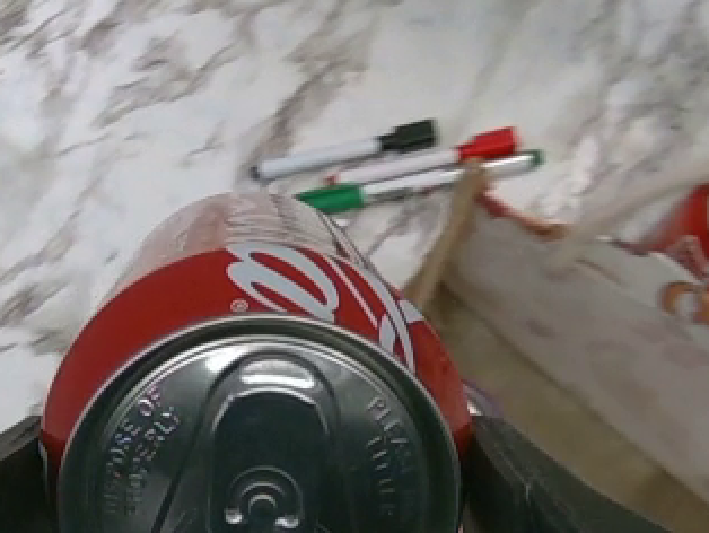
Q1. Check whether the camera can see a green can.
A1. no

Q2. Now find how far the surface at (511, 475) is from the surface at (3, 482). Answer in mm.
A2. Straight-line distance, the surface at (3, 482) to the surface at (511, 475): 66 mm.

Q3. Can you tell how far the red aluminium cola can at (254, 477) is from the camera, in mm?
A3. In this image, the depth of the red aluminium cola can at (254, 477) is roughly 117 mm.

